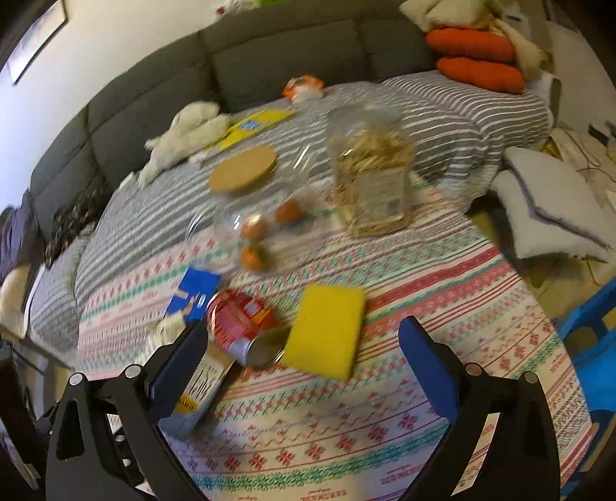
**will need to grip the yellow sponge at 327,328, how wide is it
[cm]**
~6.2 centimeters.

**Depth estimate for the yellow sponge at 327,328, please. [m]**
~0.203 meters.

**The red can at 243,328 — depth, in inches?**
~8.8 inches.

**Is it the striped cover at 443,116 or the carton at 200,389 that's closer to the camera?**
The carton.

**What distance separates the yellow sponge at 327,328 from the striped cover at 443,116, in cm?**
~51.6 centimeters.

